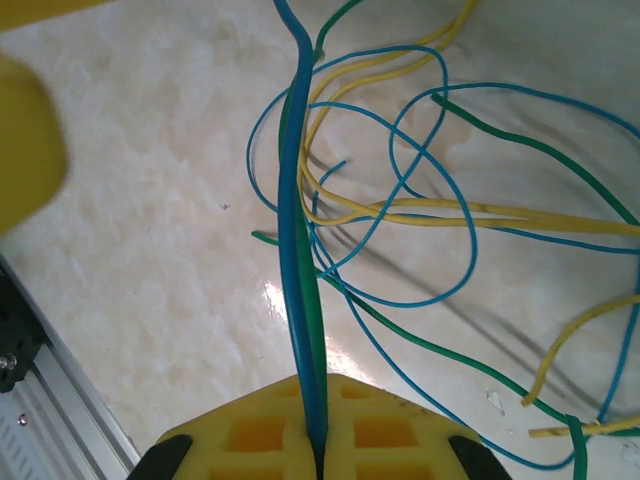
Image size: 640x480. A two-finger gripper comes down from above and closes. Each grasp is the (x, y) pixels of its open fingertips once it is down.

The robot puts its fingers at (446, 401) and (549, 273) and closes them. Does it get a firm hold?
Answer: No

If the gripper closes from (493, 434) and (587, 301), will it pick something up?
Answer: Yes

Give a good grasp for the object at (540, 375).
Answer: [[514, 341], [576, 380]]

